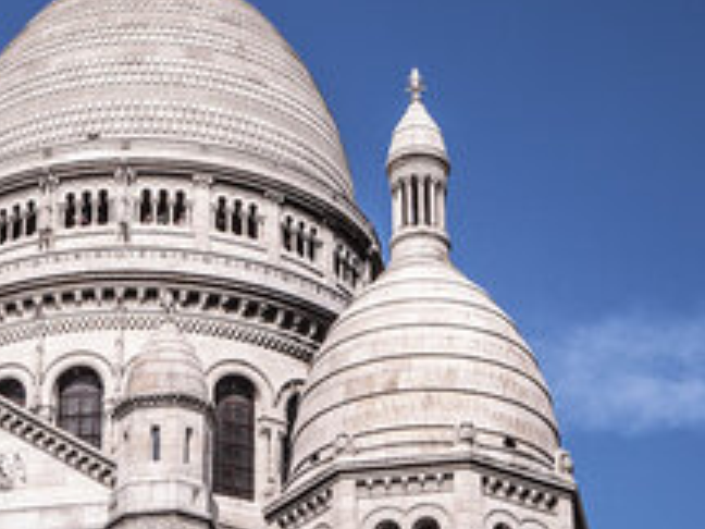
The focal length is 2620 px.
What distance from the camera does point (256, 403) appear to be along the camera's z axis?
75.1 metres

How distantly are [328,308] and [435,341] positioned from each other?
9751mm

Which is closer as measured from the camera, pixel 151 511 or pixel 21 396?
pixel 151 511

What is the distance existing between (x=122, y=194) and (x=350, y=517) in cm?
1603

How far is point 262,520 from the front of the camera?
7115 cm

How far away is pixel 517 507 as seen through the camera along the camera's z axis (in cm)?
6630

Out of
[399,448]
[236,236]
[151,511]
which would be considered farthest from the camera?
[236,236]

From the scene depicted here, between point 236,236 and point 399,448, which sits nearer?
point 399,448

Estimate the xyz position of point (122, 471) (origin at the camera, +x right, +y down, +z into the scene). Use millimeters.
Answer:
(-4999, 4505, 56803)

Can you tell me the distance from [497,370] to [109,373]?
11.9 m

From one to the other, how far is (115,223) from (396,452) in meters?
14.8

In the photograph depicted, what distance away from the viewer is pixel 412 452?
6610 cm

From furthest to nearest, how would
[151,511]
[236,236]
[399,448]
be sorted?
1. [236,236]
2. [399,448]
3. [151,511]

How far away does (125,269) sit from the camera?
75.3 meters

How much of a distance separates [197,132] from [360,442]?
1606cm

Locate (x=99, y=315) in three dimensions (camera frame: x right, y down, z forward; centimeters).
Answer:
(-728, 145, 7526)

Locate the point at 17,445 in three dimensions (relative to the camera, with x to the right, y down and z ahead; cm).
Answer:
(-748, 405, 5840)

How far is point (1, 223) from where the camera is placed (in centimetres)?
7905

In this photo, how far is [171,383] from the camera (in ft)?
190

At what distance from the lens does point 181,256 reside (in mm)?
76130

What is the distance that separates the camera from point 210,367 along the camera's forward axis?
7492cm

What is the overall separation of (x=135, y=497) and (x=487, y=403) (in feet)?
47.2

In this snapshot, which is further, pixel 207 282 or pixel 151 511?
pixel 207 282
